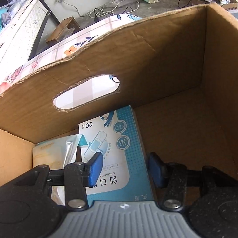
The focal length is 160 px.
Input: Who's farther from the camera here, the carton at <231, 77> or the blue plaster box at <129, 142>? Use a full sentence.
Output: Comparing the blue plaster box at <129, 142> and the carton at <231, 77>, the more distant object is the blue plaster box.
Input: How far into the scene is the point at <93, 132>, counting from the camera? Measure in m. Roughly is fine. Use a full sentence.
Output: The camera sees the point at <93, 132> at a depth of 0.18 m.
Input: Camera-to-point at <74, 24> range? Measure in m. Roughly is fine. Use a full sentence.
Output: The point at <74, 24> lies at roughly 1.18 m from the camera.
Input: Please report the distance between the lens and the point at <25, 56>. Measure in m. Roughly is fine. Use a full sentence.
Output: The camera sees the point at <25, 56> at a depth of 0.86 m.
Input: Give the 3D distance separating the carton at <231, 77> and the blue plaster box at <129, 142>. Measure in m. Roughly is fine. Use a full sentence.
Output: A string stretched from the carton at <231, 77> to the blue plaster box at <129, 142> would measure 0.11 m.
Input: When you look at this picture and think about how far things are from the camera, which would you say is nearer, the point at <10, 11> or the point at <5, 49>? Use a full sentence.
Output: Of the point at <10, 11> and the point at <5, 49>, the lower depth value goes to the point at <5, 49>.
